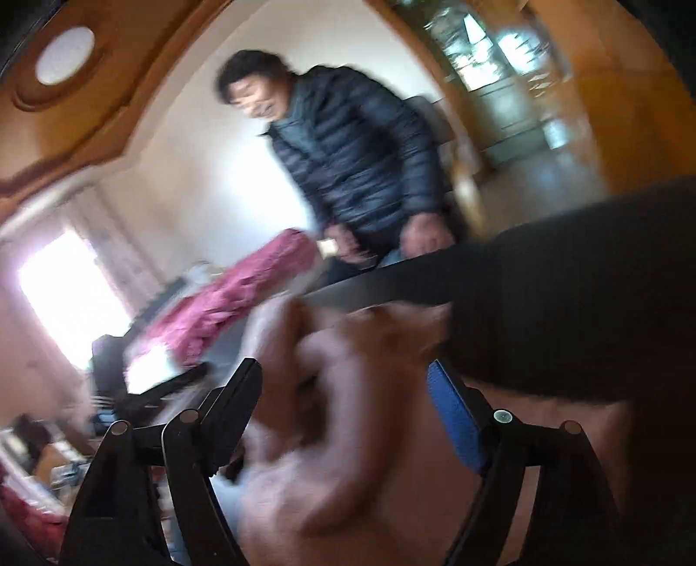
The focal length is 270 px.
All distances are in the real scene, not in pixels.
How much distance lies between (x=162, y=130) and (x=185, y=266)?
1986 mm

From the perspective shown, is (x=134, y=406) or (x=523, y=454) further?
(x=134, y=406)

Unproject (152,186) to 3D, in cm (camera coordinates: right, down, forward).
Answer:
(-285.8, -156.4, 303.9)

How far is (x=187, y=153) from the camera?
2.642 metres

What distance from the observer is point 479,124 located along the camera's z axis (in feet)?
6.206

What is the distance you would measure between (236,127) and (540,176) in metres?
2.960

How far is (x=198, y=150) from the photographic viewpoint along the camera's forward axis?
8.528ft

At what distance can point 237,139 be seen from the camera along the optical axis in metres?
2.445

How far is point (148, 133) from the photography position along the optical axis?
242.4 centimetres

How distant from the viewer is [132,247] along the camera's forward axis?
2719 millimetres

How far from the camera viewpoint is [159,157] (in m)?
2.726

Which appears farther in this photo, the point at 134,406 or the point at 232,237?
the point at 232,237

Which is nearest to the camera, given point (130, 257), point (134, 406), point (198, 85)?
point (134, 406)

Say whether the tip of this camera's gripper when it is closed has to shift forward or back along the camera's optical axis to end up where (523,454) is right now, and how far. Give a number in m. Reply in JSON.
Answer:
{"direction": "back", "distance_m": 0.076}

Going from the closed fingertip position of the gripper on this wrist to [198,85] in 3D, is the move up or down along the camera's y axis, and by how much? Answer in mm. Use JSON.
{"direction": "up", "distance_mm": 2401}

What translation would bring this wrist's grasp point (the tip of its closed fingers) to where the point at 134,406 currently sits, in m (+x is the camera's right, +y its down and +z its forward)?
(-0.257, 0.104, 0.100)

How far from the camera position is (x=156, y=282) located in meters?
2.909

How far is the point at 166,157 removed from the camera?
2.719m

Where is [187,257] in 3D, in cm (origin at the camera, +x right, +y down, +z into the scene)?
(-227.0, -49.5, 341.1)

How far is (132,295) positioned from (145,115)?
2293 mm

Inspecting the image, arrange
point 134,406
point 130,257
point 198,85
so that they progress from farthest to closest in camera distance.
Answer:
1. point 130,257
2. point 198,85
3. point 134,406

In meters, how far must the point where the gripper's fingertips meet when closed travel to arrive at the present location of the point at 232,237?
3.534

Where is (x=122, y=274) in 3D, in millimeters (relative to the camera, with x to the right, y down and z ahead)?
(-2793, -215, 2517)

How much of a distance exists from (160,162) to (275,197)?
195.6 centimetres

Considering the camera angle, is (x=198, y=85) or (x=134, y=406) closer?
(x=134, y=406)

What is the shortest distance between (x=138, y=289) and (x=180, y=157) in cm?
177.3

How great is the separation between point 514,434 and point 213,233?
3.805 m
